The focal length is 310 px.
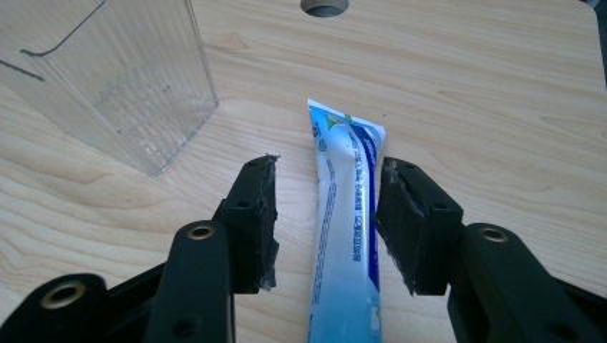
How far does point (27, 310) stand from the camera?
0.167 feet

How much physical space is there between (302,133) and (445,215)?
0.168 m

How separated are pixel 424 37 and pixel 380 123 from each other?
0.371ft

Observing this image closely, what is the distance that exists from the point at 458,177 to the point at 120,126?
210 millimetres

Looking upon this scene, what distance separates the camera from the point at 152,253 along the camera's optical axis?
0.619ft

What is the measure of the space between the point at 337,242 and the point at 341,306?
0.097 feet

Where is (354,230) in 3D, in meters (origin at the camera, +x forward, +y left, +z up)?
(0.147, -0.024, -0.028)

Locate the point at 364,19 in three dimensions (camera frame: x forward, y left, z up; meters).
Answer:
(0.301, -0.060, 0.148)

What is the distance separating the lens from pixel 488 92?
0.246m

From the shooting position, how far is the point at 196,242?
6.6 cm

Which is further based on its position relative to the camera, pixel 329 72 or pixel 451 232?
pixel 329 72

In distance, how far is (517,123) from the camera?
0.229 metres

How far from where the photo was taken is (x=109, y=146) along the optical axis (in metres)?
0.204

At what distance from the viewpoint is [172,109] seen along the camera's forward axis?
202mm

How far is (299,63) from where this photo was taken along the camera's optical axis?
27.2 centimetres

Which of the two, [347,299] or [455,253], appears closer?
[455,253]

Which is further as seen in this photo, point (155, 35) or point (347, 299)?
point (155, 35)

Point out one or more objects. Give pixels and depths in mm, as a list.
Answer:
- tube [344, 215]: 156 mm
